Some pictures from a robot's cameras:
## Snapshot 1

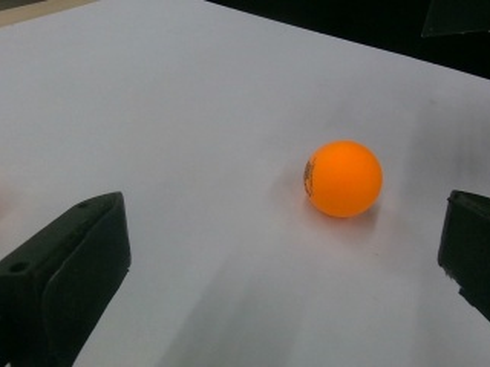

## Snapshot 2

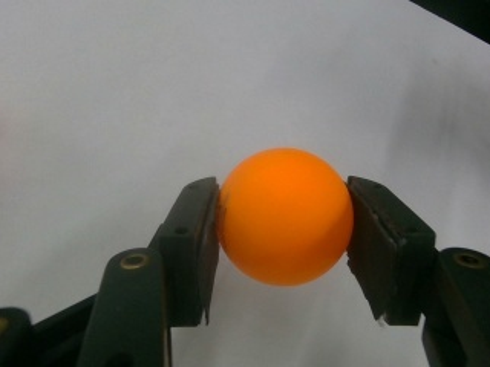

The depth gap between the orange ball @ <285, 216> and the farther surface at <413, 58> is 20.7 centimetres.
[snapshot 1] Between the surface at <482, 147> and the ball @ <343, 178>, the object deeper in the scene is the surface at <482, 147>.
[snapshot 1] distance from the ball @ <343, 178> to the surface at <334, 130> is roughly 9.4 centimetres
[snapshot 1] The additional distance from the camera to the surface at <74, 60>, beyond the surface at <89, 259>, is 21.6 centimetres.
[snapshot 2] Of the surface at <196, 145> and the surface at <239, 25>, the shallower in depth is the surface at <196, 145>.
